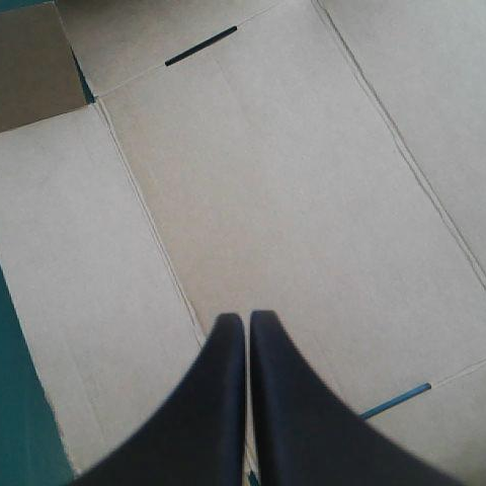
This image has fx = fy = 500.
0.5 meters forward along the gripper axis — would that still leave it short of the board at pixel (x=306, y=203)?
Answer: no
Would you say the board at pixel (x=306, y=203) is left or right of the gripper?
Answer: right
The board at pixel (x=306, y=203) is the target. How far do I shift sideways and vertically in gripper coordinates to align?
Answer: right 0.045 meters, down 0.040 meters
